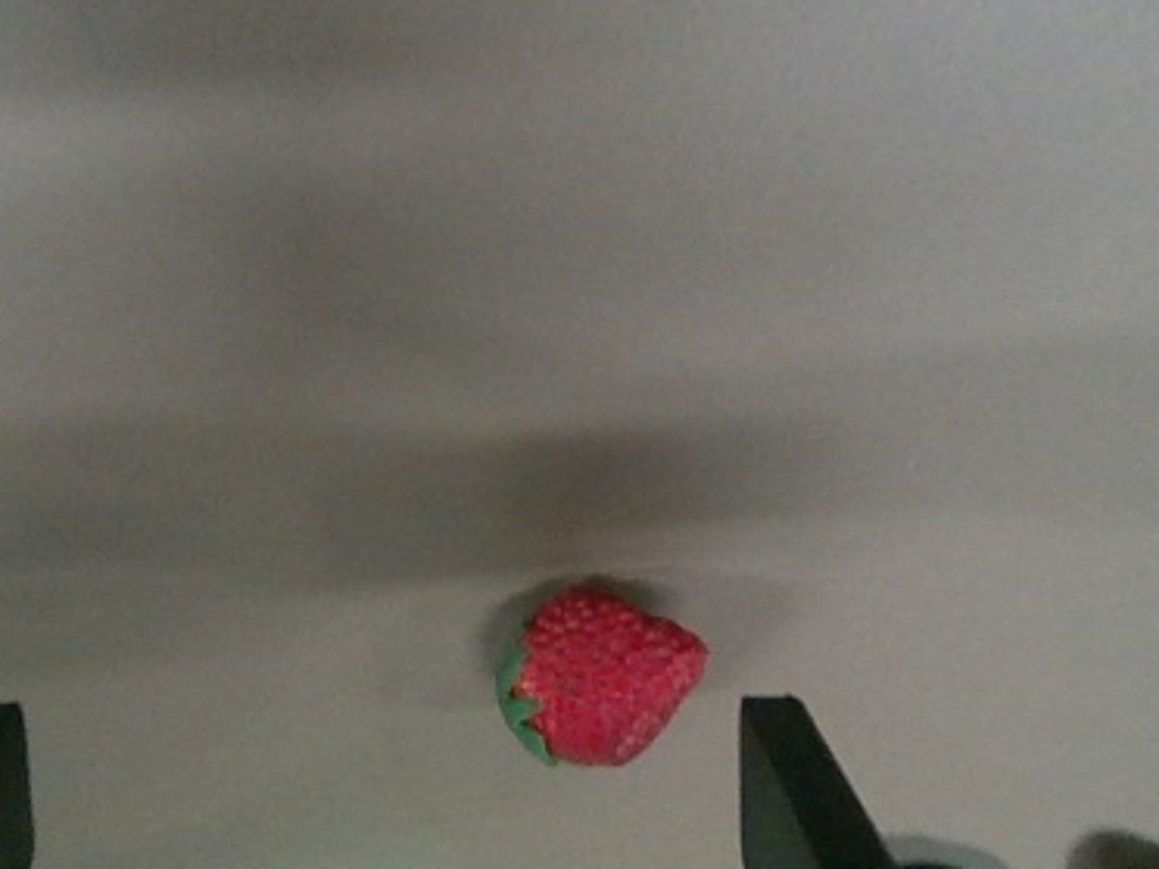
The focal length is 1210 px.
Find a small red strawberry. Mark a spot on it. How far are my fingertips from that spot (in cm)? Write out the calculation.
Where the fingertips would meet: pixel (383, 711), depth ≈ 16.4 cm
Small red strawberry: pixel (602, 671), depth ≈ 21.4 cm
Ahead = object depth - fingertip depth = 21.4 - 16.4 = 5.0 cm
Right of the fingertips ≈ 3.6 cm
Down from the fingertips ≈ 1.1 cm
Total distance = √(ahead² + right² + down²) = √(5.0² + 3.6² + 1.1²) = 6.3 cm
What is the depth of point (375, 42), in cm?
18.5
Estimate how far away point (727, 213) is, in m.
0.196
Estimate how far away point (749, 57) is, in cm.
18.5
